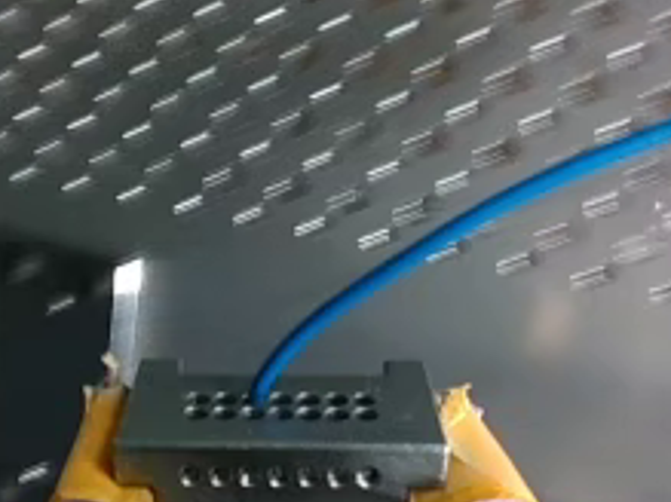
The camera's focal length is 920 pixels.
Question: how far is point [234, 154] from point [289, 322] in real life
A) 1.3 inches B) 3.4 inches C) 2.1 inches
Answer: C)

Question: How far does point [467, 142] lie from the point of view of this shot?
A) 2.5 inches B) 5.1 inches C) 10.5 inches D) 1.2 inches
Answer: C)

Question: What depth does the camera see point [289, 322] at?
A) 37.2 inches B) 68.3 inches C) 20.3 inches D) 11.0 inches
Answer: D)

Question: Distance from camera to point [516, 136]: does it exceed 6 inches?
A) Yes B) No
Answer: A)

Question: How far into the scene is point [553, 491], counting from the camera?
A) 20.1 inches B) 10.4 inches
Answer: B)

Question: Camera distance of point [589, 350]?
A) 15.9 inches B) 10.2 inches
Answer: B)

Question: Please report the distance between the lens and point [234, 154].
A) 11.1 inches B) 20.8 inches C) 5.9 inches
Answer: A)

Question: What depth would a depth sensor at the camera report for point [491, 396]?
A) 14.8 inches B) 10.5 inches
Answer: B)

